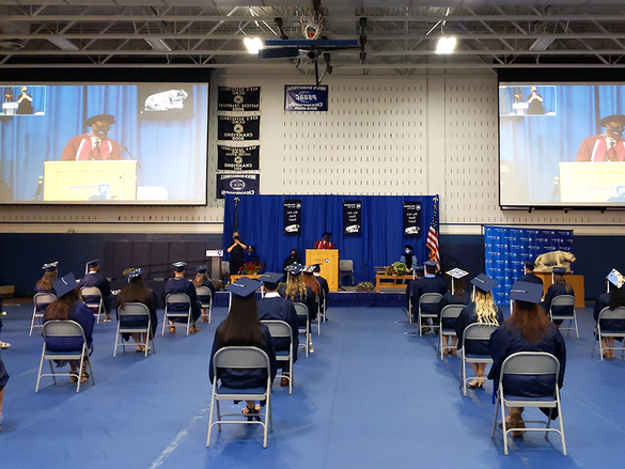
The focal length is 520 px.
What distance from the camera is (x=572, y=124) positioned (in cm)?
1603

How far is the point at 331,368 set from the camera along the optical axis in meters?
7.34

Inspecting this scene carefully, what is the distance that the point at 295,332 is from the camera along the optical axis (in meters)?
6.36

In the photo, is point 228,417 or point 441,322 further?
point 441,322

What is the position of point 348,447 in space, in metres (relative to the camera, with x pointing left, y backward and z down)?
(-0.31, -4.40, 1.80)

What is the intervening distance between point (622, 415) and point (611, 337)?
283 centimetres

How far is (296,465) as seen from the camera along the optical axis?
4051 mm

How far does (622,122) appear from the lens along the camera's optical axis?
15854 mm

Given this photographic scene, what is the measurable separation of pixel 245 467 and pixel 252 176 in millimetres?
14385

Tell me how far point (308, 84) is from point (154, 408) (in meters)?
14.2

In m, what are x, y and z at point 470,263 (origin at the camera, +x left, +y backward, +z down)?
(-5.29, -17.20, 0.96)

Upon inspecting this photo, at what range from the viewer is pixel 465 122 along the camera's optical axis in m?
17.5

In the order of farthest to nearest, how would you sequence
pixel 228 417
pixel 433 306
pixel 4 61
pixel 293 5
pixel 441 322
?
pixel 4 61 > pixel 293 5 > pixel 433 306 > pixel 441 322 > pixel 228 417

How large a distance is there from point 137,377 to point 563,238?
44.0ft

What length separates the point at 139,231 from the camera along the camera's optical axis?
17.8 meters

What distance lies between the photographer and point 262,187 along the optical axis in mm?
17817

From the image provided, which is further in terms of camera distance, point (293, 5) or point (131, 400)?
point (293, 5)

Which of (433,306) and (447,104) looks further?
(447,104)

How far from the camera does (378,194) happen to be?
1750cm

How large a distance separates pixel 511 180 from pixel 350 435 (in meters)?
13.6

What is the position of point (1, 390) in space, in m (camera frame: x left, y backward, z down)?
(2.92, -5.08, 1.47)

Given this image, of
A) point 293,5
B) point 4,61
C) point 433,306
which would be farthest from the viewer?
point 4,61

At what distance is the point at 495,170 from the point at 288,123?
718 cm
